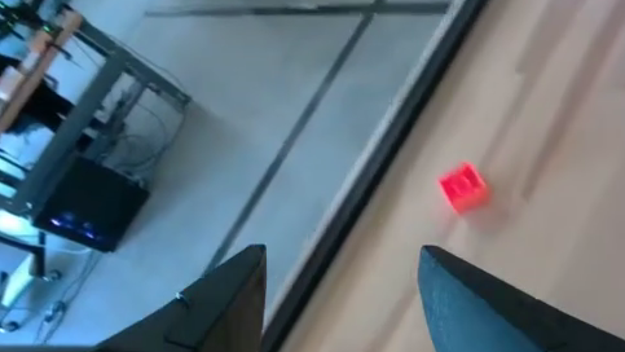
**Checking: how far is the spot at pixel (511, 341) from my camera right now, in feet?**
0.2

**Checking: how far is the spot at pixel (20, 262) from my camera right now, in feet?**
10.7

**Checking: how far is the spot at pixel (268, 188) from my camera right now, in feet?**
6.5

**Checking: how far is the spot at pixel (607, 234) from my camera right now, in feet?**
0.9

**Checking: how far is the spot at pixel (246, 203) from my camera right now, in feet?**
6.6

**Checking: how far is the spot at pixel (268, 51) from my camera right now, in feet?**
8.5

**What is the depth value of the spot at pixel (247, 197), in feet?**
6.7

